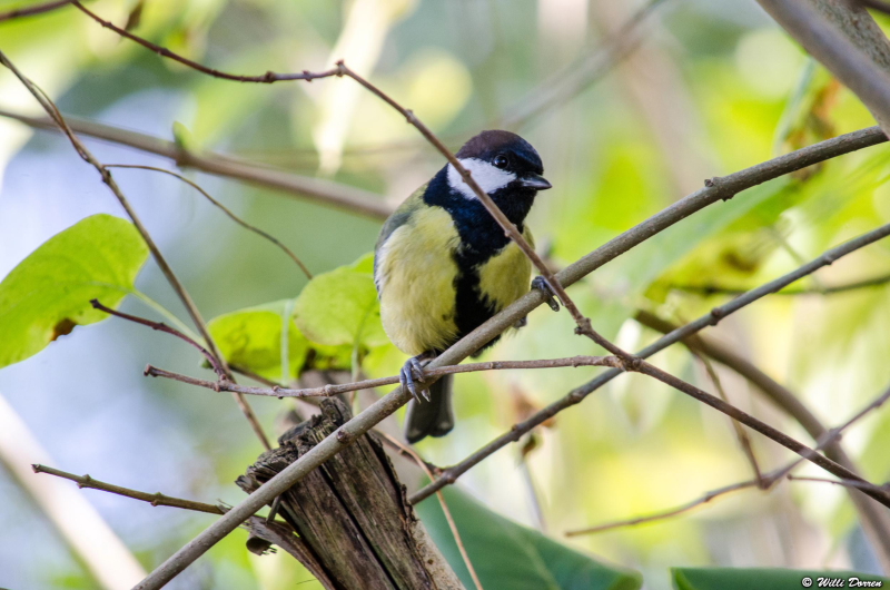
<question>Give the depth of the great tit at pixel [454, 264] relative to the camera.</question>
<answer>Approximately 45.6 cm.</answer>
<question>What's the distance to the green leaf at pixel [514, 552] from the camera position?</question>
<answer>Approximately 41.5 cm.</answer>
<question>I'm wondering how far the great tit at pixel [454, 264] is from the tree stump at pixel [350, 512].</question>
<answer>Approximately 12.9 cm.</answer>
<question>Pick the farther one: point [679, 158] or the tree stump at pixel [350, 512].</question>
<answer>Point [679, 158].</answer>
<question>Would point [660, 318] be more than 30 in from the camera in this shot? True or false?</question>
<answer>False.</answer>
